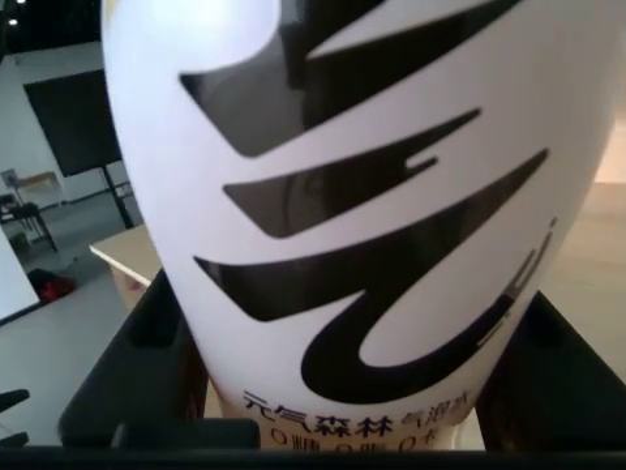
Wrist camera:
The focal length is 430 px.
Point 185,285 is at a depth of 6.6 cm.
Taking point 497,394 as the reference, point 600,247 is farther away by 36.0 cm.
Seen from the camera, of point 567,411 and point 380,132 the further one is point 567,411.
